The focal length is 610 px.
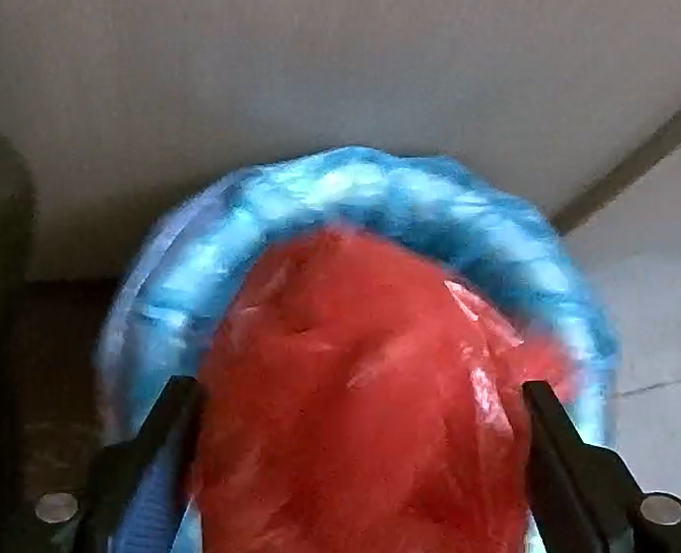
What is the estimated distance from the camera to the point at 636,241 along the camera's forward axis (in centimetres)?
50.4

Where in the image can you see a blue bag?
(355, 194)

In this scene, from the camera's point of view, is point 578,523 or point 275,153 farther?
point 275,153

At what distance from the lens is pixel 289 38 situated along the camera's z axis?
8.34 inches

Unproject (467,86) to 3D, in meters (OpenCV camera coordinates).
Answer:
(0.056, -0.084, 0.255)

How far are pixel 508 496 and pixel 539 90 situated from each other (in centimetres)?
21.6

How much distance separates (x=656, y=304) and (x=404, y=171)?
559mm

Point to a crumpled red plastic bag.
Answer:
(355, 450)

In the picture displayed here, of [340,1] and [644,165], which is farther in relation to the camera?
[644,165]

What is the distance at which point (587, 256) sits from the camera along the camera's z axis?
20.30 inches

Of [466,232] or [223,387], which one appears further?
[466,232]

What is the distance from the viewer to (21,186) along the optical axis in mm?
216

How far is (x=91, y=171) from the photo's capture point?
28.2 centimetres

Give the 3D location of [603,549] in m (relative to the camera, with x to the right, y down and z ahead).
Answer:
(0.034, 0.037, 0.069)

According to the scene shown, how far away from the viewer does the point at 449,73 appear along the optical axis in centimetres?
24.3

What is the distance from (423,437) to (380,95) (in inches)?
7.43

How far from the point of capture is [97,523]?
74 millimetres

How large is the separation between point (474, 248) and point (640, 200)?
174 mm

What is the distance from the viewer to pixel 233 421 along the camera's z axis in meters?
0.11
